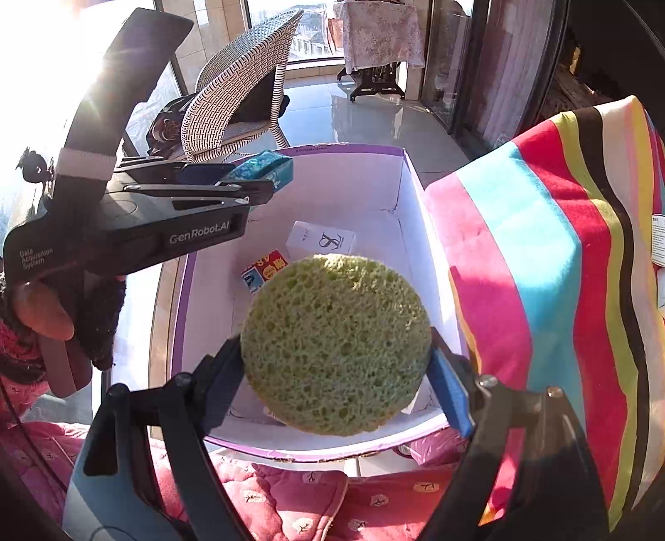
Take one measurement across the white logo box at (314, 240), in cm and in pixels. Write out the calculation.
True size ~ 8.8 cm
Edge pixels: (286, 240), (355, 240)
Size in the image = 355 - 286 = 69 px
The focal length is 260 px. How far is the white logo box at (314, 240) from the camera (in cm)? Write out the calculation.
Depth = focal length * true size / size in the image = 260 * 8.8 / 69 = 33.2 cm
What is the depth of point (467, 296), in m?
0.16
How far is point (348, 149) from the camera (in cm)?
30.2
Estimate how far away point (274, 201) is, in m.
0.36
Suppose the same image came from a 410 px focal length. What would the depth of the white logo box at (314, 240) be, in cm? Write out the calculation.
Depth = focal length * true size / size in the image = 410 * 8.8 / 69 = 52.3 cm
